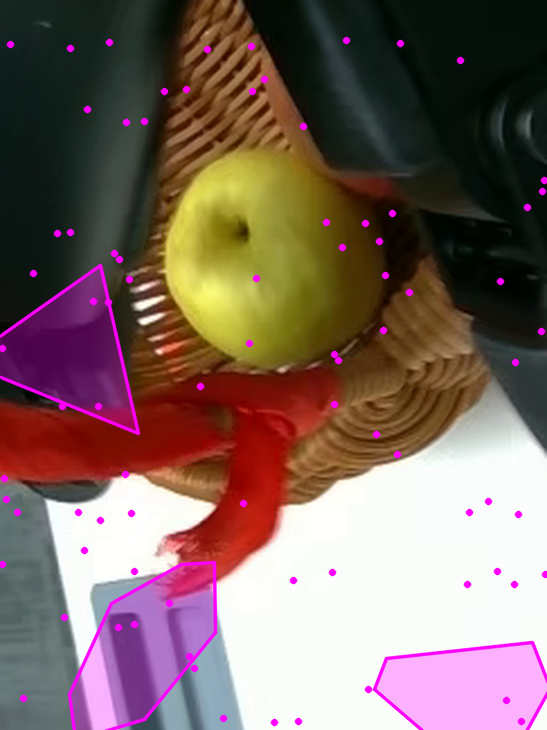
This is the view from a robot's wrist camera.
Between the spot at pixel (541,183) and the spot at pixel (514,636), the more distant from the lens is the spot at pixel (514,636).
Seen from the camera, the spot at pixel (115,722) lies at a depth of 395 mm.
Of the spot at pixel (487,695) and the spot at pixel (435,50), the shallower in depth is the spot at pixel (435,50).
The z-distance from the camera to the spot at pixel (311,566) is 307 mm.
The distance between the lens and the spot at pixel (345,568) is 296 mm.
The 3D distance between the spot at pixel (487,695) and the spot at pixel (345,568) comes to 60 mm.
